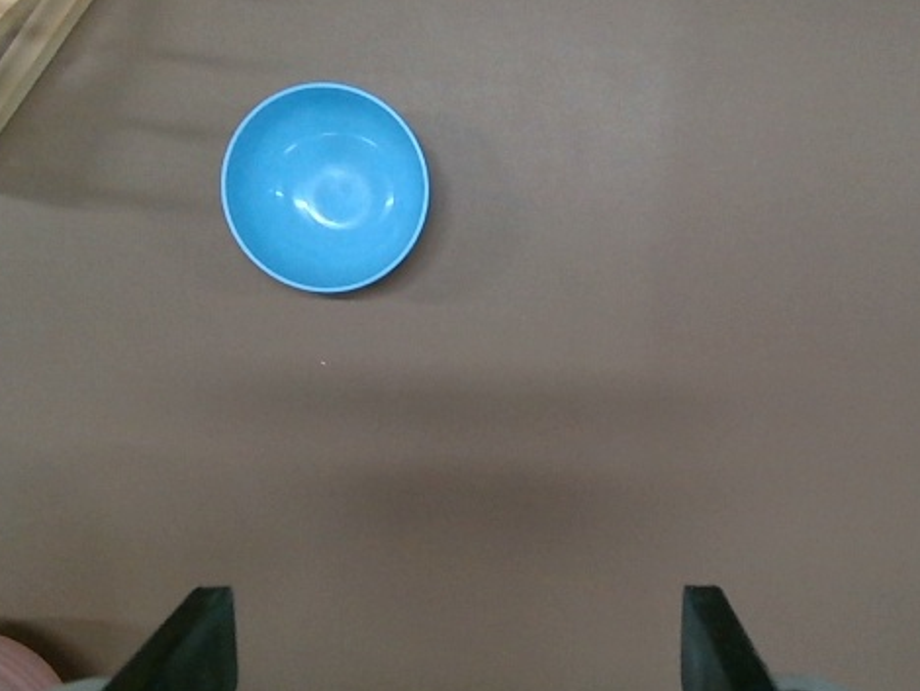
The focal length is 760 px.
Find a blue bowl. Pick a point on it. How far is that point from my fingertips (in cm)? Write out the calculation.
Where the fingertips would meet: at (462, 602), depth ≈ 16.4 cm
Blue bowl: at (322, 175), depth ≈ 52.7 cm
Ahead = object depth − fingertip depth = 52.7 − 16.4 = 36.3 cm
Right of the fingertips ≈ -12.0 cm
Down from the fingertips ≈ -16.0 cm
Straight-line distance = √(ahead² + right² + down²) = √(36.3² + (-12.0)² + (-16.0)²) = 41.4 cm
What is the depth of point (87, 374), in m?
0.56
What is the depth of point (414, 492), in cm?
57.0
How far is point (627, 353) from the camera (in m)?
0.56
